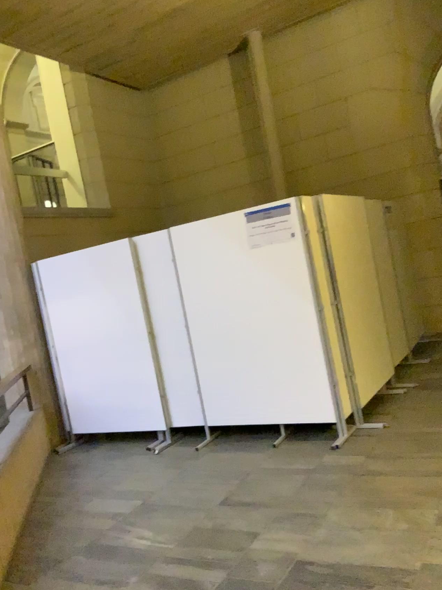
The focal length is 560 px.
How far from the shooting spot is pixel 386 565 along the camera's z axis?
8.45 ft

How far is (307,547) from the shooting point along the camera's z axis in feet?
9.41

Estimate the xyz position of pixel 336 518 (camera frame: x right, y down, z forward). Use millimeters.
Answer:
(641, 1236, 3124)

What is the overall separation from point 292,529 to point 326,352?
162 centimetres

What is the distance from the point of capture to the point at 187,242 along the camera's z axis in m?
4.85

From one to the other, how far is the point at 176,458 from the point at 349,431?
56.4 inches

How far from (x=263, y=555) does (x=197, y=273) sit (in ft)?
8.24

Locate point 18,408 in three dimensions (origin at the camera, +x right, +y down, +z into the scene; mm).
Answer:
(-1617, 903, 4509)

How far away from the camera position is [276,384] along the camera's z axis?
4.63m

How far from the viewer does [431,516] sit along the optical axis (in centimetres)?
297

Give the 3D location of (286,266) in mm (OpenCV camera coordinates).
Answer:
(523, -230, 4449)

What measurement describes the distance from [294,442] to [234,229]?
5.88 feet

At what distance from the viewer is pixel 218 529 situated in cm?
326

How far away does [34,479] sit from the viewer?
4489mm

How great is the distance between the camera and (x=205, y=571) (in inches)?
112

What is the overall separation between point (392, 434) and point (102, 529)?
2198 mm

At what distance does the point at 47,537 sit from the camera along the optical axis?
11.8 feet
